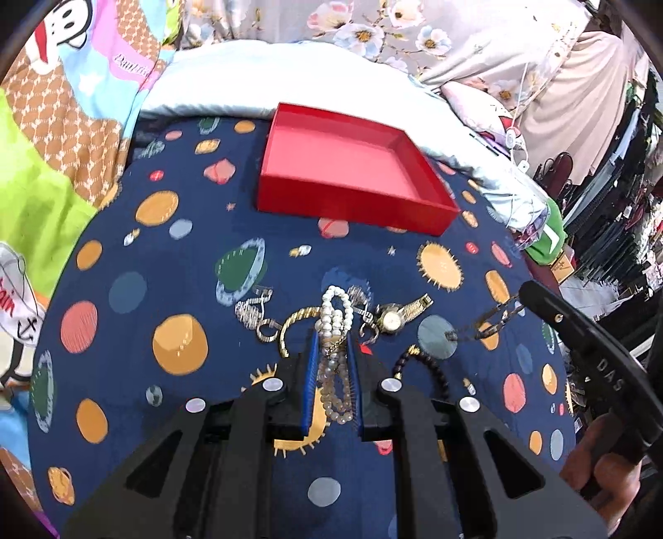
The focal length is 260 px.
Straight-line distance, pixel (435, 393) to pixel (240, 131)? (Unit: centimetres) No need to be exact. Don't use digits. forty-five centimetres
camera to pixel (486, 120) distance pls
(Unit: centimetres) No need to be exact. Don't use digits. seventy-eight centimetres
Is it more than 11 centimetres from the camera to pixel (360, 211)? yes
